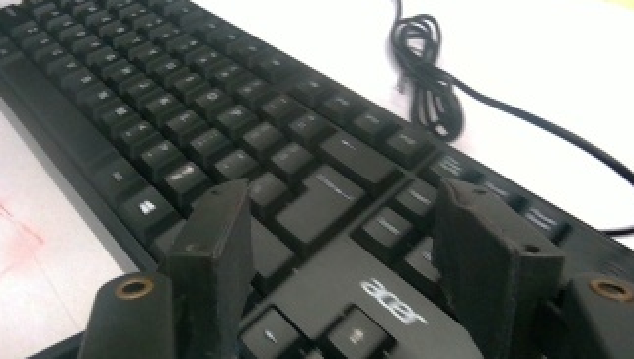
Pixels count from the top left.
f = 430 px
If you measured straight from the keyboard at (133, 79) to the acer logo at (394, 304) with a ruler, what would you get?
(A) 13.6 inches
(B) 6.7 inches
(C) 3.3 inches
-> (B)
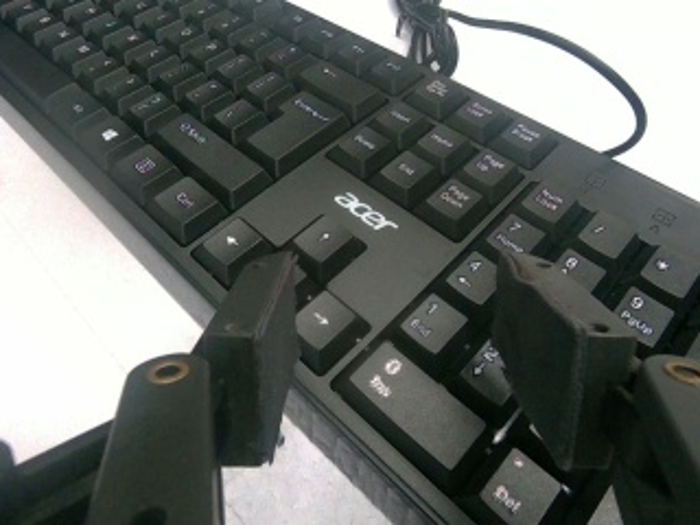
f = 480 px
If you measured straight from the spot at pixel (622, 357) to the arrow keys at (329, 250) with a ruler, what would you get?
(A) 5.1 inches
(B) 3.3 inches
-> (B)
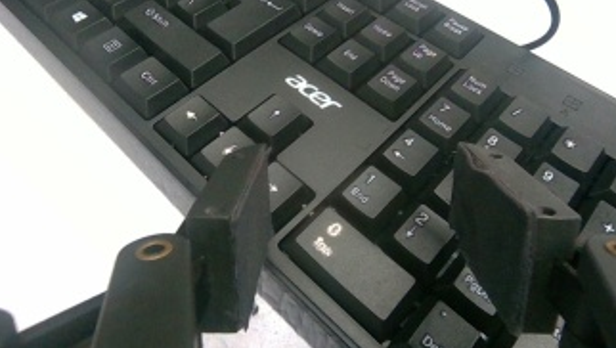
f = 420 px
If you measured straight from the spot at pixel (44, 197) to the keyboard at (312, 90) with a ruler, what would you get?
(A) 1.8 inches
(B) 16.5 inches
(C) 7.9 inches
(D) 3.8 inches
-> (D)
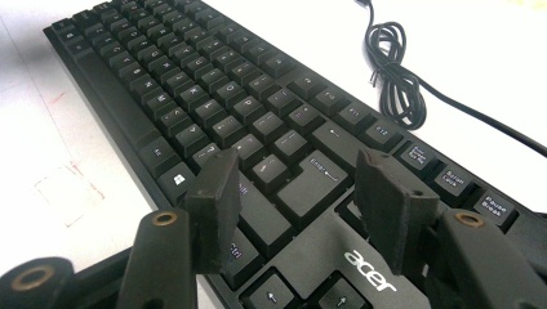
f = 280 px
If you measured straight from the spot at pixel (78, 94) to the Enter key at (316, 184) with a ruler, what would you get?
(A) 7.8 inches
(B) 15.5 inches
-> (A)
